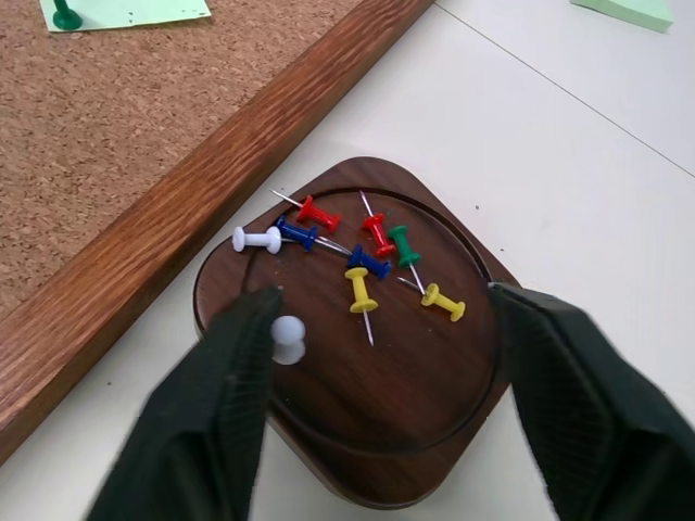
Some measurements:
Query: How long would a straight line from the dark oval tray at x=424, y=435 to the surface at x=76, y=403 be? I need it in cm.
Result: ~9.2 centimeters
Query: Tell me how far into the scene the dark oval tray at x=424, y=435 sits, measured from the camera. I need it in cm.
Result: ~12.0 centimeters
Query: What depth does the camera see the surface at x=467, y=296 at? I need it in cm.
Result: ~14.4 centimeters
